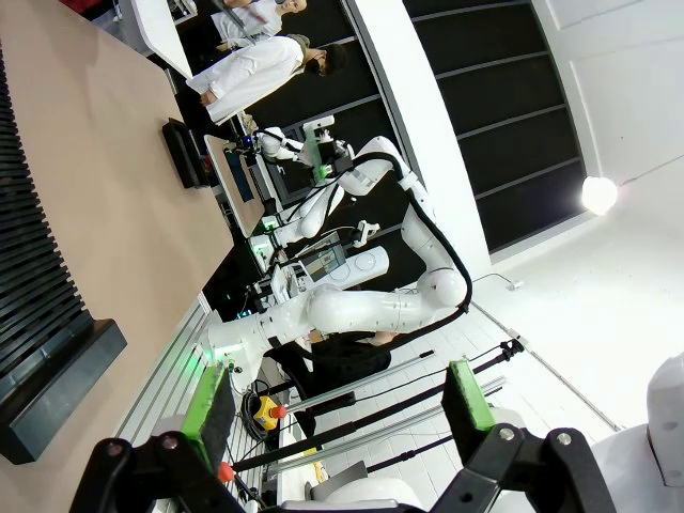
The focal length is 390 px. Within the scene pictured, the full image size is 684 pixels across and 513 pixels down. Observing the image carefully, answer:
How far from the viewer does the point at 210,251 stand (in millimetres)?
877

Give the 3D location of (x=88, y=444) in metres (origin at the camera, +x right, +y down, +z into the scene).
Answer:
(-0.224, 0.161, 0.264)

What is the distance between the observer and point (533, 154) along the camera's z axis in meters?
5.39

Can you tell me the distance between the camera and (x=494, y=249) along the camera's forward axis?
5761mm

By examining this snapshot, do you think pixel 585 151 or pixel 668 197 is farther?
pixel 585 151

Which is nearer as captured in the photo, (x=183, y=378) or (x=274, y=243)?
(x=183, y=378)

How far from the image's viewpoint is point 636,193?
4536 mm

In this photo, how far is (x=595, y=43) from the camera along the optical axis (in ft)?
12.60

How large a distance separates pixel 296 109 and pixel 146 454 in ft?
17.48

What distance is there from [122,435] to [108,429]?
0.865 feet

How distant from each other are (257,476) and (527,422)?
260.7cm

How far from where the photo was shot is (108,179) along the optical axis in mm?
494

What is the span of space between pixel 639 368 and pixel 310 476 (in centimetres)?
300.2

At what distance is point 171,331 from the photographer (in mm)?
537

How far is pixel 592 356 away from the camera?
3001 mm

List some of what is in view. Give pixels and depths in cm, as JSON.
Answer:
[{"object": "rack", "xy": [32, 309], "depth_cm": 23.9}, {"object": "black tray", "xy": [187, 155], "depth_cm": 84.8}]

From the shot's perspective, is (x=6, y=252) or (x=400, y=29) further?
(x=400, y=29)

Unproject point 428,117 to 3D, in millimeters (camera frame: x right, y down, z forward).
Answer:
(1150, -1939, 4843)
